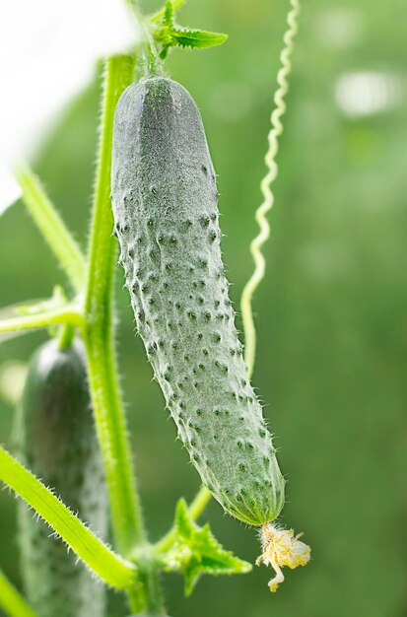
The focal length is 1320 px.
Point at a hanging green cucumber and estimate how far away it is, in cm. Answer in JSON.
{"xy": [187, 294], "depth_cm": 33.7}
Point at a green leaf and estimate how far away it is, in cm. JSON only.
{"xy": [198, 552], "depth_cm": 41.6}
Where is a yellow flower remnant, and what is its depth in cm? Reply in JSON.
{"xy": [282, 551], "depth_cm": 34.0}
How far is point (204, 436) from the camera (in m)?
0.330
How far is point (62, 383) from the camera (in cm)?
46.4
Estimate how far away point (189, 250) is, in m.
0.340
